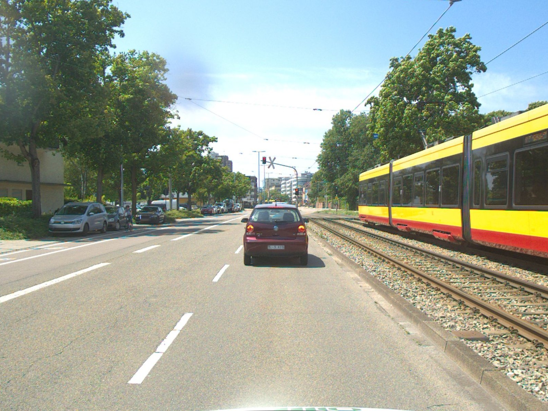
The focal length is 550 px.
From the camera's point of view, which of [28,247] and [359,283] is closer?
[359,283]

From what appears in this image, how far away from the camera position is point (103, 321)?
724 centimetres

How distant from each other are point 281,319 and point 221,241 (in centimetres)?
1507

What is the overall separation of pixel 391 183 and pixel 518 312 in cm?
1927

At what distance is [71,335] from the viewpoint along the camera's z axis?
6.47m

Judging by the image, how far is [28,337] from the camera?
20.9 ft

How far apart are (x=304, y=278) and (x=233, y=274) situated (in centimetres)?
165

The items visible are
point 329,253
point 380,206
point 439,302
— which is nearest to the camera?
point 439,302

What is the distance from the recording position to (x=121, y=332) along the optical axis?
6.60 metres

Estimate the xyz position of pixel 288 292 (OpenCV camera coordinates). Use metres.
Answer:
(0.25, 1.42, 9.53)

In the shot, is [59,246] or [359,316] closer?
[359,316]

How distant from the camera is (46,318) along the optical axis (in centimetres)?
746

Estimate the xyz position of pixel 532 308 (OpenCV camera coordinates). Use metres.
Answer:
(3.86, 1.47, 8.17)

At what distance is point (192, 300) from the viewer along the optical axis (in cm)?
884

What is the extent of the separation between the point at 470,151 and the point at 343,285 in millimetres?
7448

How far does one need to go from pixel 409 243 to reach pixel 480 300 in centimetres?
1232

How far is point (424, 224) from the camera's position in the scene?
2082cm

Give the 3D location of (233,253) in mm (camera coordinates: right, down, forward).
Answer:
(-1213, 1388, 16772)

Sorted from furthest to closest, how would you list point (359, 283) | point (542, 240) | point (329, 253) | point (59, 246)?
point (59, 246)
point (329, 253)
point (542, 240)
point (359, 283)

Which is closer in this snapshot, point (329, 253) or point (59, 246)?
point (329, 253)

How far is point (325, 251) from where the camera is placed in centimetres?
1774

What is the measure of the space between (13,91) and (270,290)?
92.8 ft

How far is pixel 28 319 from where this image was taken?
744cm
